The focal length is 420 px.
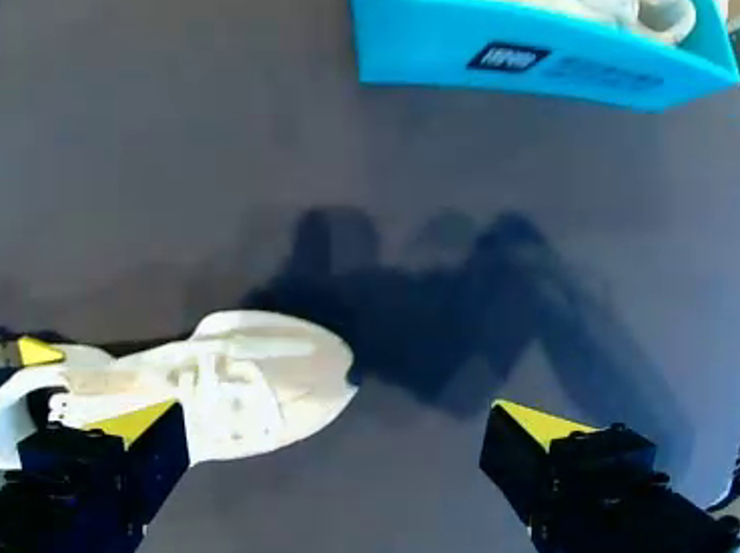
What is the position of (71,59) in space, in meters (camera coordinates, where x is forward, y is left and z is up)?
(0.273, 0.268, 0.195)

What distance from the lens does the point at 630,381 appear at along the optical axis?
1.349 feet

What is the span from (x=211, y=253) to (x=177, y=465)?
237 millimetres

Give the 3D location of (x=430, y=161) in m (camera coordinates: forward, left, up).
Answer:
(0.346, -0.052, 0.097)

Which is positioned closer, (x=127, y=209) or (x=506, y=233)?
(x=127, y=209)

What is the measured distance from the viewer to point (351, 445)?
347mm

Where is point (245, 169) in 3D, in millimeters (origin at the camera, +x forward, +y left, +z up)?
(316, 98, 84)

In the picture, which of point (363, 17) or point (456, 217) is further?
point (456, 217)

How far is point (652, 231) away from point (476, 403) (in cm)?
28.3

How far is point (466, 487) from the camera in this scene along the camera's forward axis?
1.229 ft

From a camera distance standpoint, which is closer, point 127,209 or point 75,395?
point 75,395

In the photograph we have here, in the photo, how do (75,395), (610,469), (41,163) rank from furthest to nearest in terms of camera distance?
(41,163) → (75,395) → (610,469)

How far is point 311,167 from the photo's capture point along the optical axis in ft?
1.07

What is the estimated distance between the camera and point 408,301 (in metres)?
0.35

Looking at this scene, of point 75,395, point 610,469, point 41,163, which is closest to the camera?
point 610,469

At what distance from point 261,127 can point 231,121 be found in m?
0.03

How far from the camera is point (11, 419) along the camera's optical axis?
0.688 feet

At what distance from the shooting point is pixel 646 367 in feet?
1.37

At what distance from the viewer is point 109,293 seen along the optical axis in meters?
0.30

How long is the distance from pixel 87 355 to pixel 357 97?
312 millimetres

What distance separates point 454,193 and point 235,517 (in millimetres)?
353

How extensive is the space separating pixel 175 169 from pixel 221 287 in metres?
0.10

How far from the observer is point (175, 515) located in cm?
31.9
